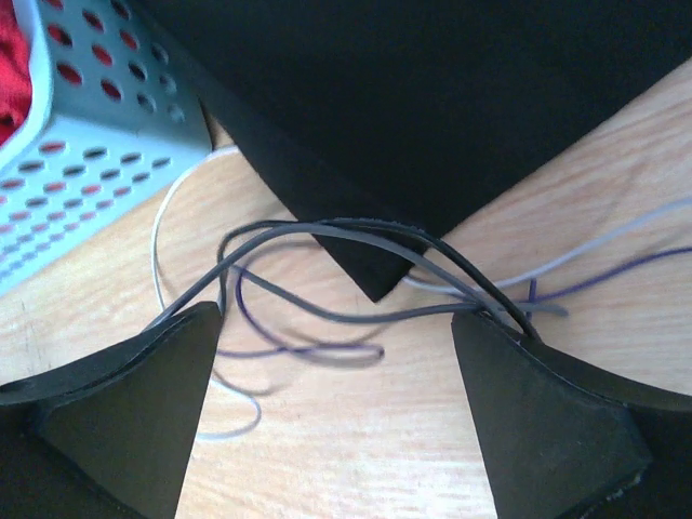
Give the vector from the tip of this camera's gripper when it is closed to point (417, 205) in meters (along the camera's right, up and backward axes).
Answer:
(0.030, 0.037, 0.002)

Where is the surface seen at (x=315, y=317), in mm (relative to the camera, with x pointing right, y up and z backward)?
(-14, -23, -181)

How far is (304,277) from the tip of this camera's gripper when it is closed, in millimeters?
38

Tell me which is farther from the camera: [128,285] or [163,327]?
[128,285]

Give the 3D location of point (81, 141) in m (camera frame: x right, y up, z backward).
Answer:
(-0.094, 0.043, -0.148)

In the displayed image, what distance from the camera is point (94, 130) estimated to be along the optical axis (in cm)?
14.5

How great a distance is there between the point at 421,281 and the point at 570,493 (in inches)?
3.65

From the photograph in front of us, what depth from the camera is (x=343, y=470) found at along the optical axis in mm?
179

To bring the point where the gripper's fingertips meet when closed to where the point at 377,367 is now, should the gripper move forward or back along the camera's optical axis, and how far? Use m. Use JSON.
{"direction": "forward", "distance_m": 0.020}

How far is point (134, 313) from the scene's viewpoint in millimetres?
235

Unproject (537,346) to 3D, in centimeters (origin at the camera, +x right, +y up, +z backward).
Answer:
(4.5, -2.0, -10.1)

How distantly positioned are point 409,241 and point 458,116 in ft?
0.149

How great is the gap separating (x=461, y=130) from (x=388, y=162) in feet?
0.085

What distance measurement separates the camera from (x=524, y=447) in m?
0.092

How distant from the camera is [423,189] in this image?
0.477 feet

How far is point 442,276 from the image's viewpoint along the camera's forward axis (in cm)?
15.4

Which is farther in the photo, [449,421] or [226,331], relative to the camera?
[226,331]

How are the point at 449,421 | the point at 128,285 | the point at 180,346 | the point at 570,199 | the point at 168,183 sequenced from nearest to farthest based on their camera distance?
the point at 180,346, the point at 570,199, the point at 449,421, the point at 168,183, the point at 128,285

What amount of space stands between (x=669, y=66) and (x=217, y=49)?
156 mm

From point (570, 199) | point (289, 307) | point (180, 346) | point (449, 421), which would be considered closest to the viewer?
point (180, 346)

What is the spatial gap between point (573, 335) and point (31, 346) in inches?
12.87

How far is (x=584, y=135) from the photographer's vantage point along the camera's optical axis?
13.1 centimetres

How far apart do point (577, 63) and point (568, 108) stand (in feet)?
0.043

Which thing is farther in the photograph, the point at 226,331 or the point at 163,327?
the point at 226,331

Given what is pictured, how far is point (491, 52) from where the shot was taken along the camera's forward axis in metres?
0.133

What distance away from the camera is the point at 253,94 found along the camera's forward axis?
0.163 metres

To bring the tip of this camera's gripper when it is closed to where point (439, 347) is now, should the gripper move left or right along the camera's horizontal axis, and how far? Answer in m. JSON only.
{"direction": "right", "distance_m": 0.039}
